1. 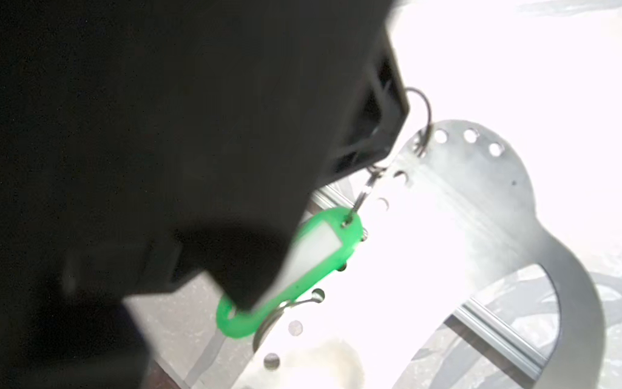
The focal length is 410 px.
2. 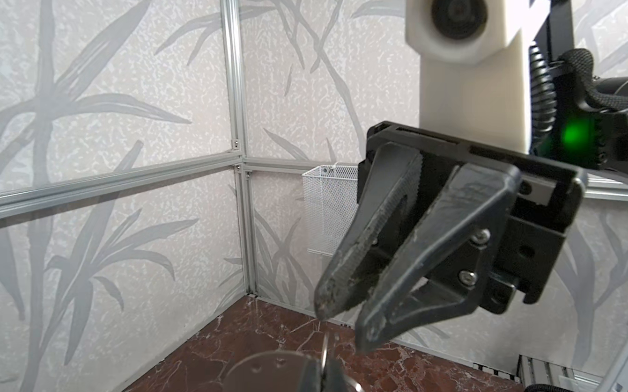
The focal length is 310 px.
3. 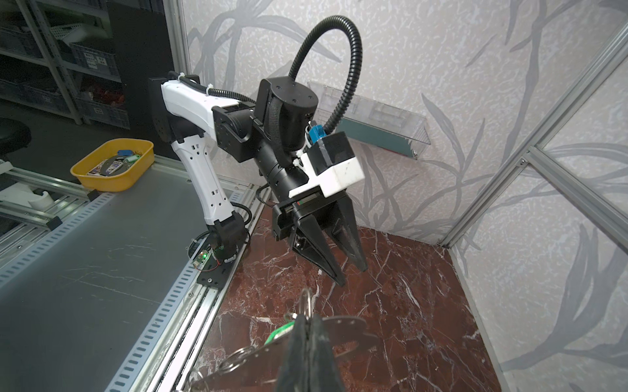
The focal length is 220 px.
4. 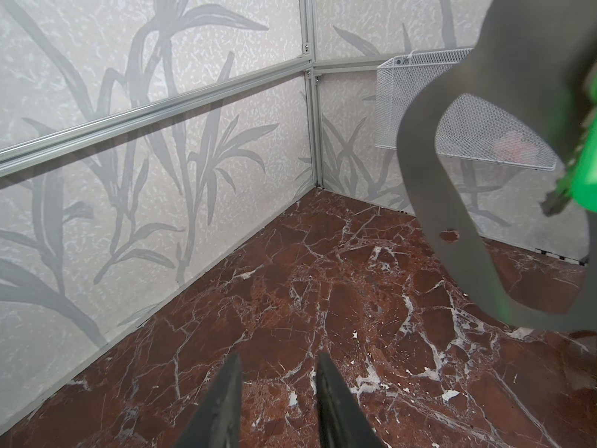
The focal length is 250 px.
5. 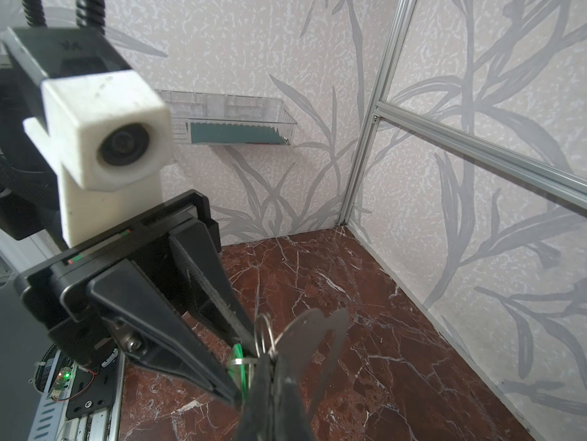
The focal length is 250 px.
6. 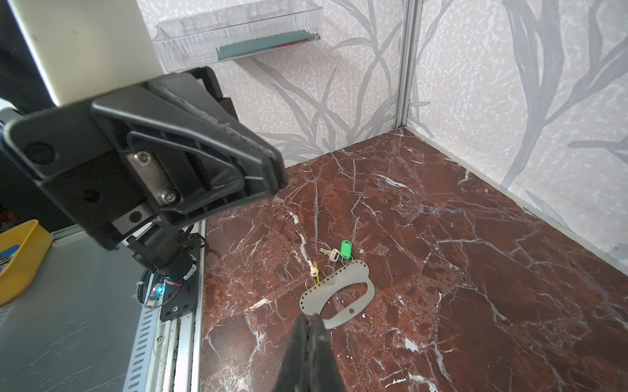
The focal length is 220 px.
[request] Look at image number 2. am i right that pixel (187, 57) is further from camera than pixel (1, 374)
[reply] Yes
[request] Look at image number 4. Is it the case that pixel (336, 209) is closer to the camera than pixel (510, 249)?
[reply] No
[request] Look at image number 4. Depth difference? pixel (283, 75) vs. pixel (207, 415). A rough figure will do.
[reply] 64 cm
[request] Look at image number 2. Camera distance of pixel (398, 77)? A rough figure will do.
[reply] 68 cm
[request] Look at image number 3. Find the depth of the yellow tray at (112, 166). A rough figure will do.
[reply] 78 cm
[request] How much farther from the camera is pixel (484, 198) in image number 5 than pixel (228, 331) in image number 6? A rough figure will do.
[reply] 16 cm
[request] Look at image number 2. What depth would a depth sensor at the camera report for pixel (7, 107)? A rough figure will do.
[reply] 48 cm
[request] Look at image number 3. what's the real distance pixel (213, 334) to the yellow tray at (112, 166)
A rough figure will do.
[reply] 68 cm
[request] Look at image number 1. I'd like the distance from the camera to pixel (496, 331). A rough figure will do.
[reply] 53 cm
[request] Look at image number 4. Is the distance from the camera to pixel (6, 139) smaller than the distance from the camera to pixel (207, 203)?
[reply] Yes
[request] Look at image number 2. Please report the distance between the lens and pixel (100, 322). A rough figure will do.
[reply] 63 cm
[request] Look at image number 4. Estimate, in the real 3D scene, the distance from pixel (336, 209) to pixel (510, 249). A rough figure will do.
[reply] 43 cm
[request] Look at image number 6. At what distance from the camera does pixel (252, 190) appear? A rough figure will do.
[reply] 9 cm
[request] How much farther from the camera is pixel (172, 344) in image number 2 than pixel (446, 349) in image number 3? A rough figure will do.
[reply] 18 cm
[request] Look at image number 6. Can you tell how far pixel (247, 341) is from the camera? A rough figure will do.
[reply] 39 cm
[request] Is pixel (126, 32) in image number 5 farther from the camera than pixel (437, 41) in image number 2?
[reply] Yes
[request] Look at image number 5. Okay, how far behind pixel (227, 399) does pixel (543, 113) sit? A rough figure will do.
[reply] 37 cm
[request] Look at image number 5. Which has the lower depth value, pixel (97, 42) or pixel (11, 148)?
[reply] Pixel (97, 42)
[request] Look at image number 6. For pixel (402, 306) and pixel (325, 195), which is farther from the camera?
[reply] Pixel (325, 195)
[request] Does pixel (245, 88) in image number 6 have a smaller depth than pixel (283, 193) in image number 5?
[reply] Yes
